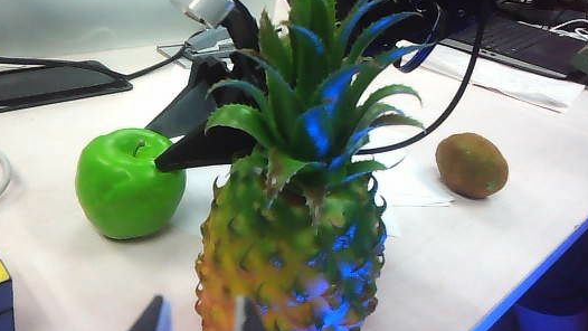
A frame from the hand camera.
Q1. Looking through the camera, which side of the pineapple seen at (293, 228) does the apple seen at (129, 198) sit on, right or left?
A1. Left

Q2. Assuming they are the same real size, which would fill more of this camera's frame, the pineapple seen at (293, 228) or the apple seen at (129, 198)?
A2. The pineapple

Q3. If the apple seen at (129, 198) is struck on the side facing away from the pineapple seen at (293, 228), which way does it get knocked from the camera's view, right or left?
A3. Right

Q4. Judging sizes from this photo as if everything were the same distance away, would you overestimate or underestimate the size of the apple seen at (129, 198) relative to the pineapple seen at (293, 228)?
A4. Underestimate

